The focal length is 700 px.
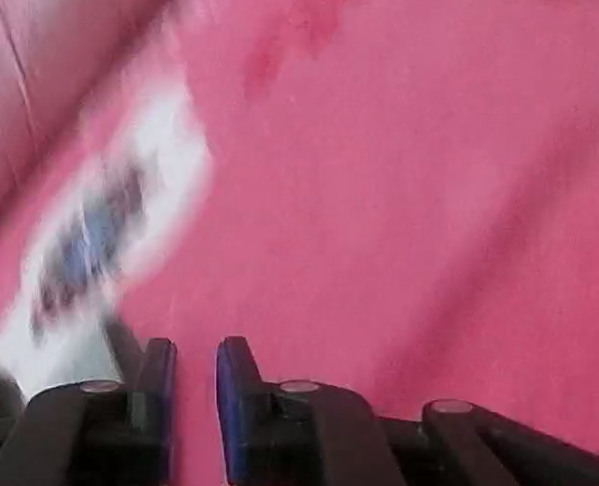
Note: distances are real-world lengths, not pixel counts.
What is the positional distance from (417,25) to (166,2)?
412mm

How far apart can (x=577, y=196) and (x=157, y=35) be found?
52.7 cm

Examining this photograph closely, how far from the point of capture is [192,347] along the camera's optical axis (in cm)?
28.5

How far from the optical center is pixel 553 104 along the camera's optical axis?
20.2 centimetres

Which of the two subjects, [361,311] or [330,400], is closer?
[330,400]

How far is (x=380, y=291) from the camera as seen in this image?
21.8cm

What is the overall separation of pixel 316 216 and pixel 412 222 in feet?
0.189

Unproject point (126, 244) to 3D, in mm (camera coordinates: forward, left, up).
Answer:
(409, 103, -1)

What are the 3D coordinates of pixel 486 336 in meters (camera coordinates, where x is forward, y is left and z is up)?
(0.173, -0.048, -0.024)

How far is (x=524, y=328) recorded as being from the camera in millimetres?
165

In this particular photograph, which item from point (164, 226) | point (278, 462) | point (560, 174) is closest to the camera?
point (278, 462)

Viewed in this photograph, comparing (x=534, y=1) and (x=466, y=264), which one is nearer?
(x=466, y=264)

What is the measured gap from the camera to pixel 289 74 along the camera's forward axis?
37.5 cm

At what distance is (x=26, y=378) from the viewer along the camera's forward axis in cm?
40.3

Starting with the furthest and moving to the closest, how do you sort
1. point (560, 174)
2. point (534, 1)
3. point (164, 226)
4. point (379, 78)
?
point (164, 226) > point (379, 78) > point (534, 1) > point (560, 174)

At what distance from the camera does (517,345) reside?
16.4 cm

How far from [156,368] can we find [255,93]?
29.6 centimetres

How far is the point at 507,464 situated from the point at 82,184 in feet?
1.672

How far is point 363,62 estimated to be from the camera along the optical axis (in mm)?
318

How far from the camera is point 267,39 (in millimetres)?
426

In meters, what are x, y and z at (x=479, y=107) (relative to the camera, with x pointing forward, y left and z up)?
(0.232, -0.063, 0.045)
